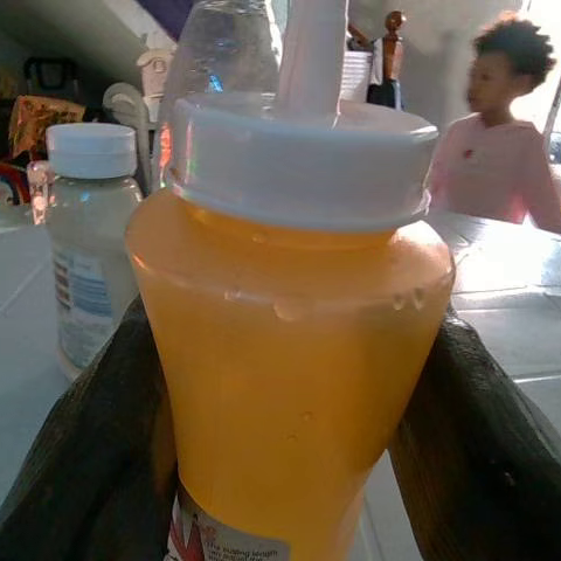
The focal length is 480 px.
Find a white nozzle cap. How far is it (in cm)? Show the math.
Location: (84, 151)
Edges: (48, 150), (134, 150)
Size in pixels = 134 - 48 = 86 px
Actual size: about 3.7 cm
Distance = focal length * actual size / size in pixels = 480 * 3.7 / 86 = 20.7 cm
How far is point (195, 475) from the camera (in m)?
0.07
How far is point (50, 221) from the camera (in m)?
0.22
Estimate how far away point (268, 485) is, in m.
0.07
